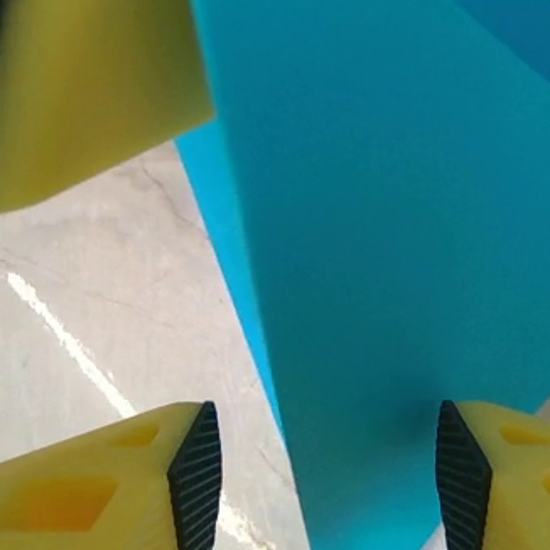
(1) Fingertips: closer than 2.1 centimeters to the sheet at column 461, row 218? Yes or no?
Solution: no
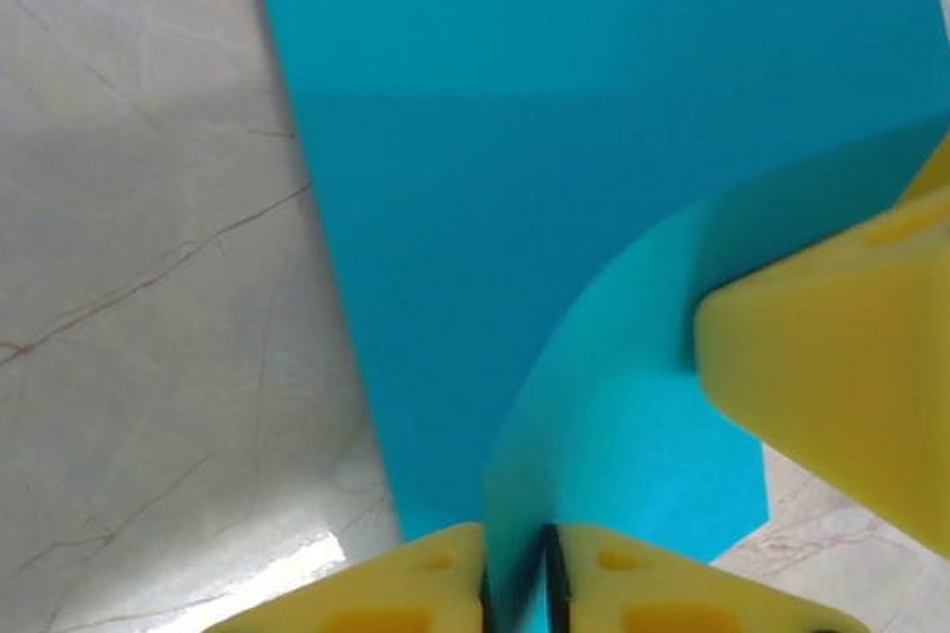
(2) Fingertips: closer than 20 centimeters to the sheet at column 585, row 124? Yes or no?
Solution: yes
